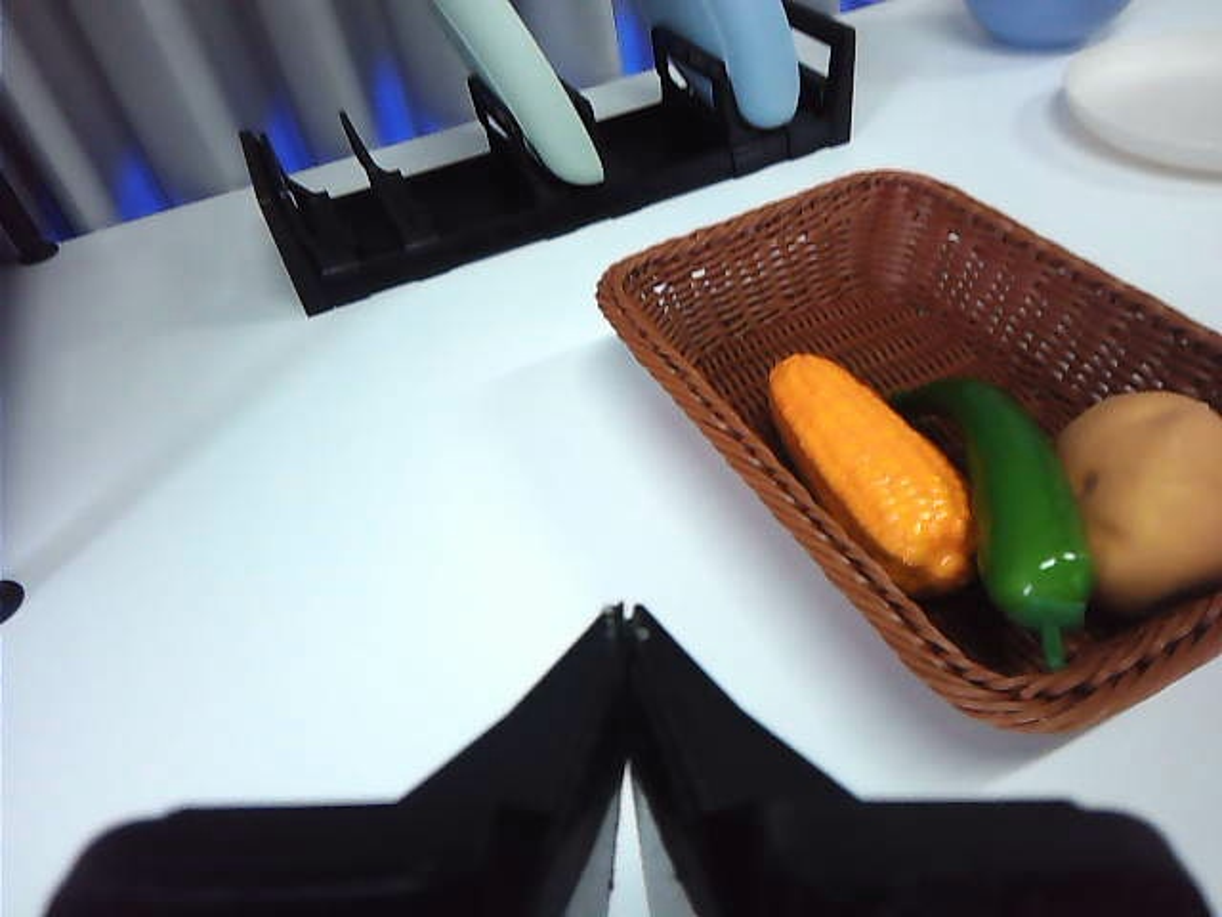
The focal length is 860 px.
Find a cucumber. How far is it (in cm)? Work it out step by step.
Position in the image: (1016, 505)
Opposite edges: (976, 533), (1069, 488)
Size in the image = √((1069 − 976)² + (533 − 488)²) = 103 px
Real size ≈ 3.2 cm
Depth = focal length × real size / size in the image = 860 × 3.2 / 103 = 26.7 cm
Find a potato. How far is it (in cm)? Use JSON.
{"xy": [1150, 497], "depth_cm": 27.1}
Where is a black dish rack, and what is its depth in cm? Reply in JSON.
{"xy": [501, 214], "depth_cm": 57.6}
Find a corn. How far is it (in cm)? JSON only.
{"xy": [873, 469], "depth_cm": 31.6}
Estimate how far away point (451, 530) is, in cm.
40.4
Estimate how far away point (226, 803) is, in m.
0.319
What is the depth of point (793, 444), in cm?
35.6
